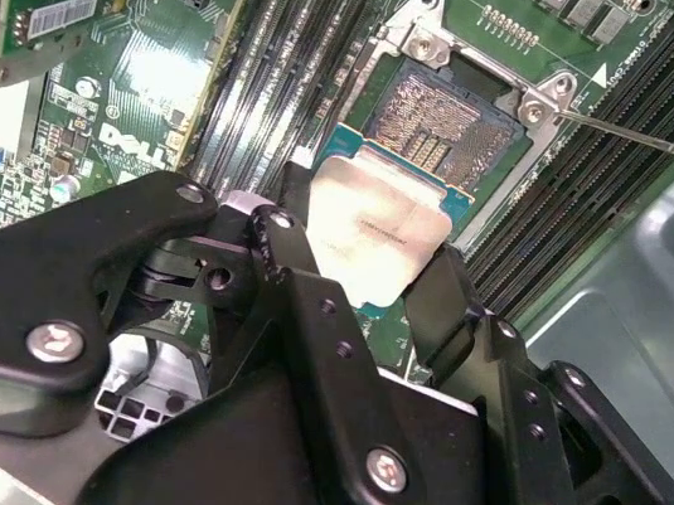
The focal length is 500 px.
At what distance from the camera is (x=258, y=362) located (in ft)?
0.30

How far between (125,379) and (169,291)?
0.690 feet

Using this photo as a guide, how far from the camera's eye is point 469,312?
0.13 meters

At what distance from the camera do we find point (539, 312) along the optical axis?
0.760 ft

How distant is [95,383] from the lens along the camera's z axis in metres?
0.06

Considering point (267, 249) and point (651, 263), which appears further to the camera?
point (651, 263)

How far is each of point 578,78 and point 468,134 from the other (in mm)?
42

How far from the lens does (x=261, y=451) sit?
63 mm

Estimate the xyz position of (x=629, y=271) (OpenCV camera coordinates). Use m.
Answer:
(0.118, 0.008, 0.200)

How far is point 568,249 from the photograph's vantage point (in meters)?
0.21

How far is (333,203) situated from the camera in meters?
0.14

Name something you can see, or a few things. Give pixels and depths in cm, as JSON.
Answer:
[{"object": "motherboard socket", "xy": [444, 126], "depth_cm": 18.2}, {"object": "cpu", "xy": [368, 226], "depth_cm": 14.8}]

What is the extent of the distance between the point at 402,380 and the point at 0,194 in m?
0.20

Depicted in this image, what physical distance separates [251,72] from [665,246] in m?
0.17

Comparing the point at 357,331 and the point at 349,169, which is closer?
the point at 357,331

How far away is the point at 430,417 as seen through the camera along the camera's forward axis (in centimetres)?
8.4

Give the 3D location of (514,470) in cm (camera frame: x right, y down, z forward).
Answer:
(2.6, 3.3, 7.4)

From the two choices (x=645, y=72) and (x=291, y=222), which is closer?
(x=291, y=222)
